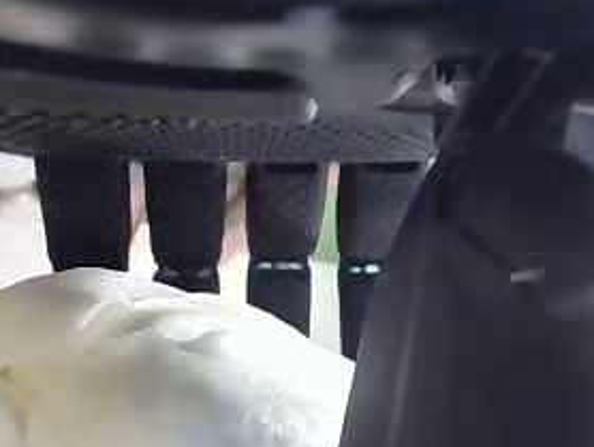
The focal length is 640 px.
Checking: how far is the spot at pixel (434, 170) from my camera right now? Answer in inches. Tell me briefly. The depth of the spot at pixel (434, 170) is 2.5 in.
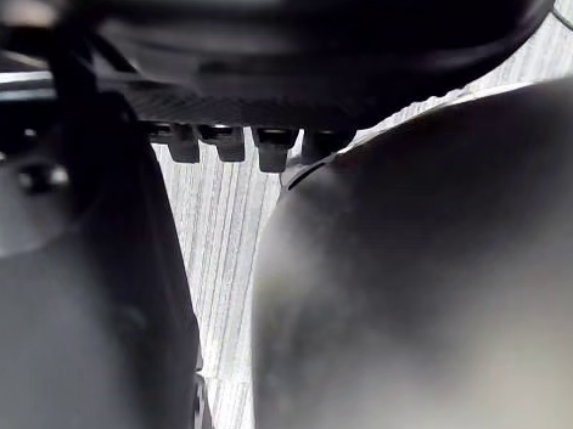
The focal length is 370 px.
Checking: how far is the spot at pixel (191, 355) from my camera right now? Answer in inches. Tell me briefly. The depth of the spot at pixel (191, 355) is 3.1 in.
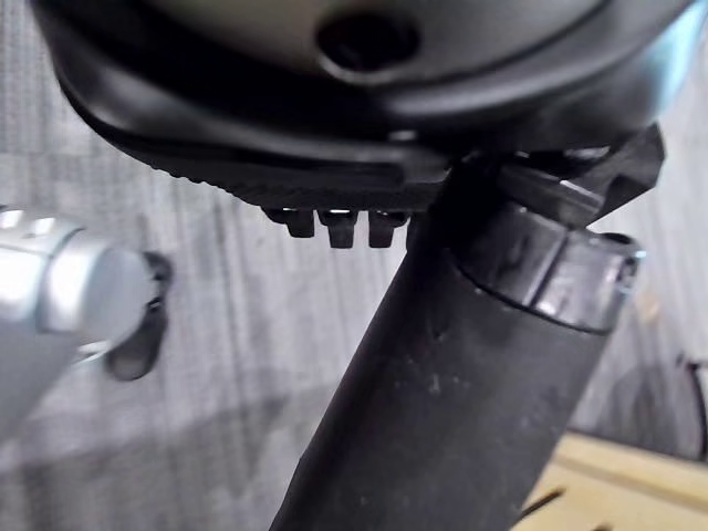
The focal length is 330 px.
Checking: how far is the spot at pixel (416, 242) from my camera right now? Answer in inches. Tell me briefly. The depth of the spot at pixel (416, 242) is 2.4 in.
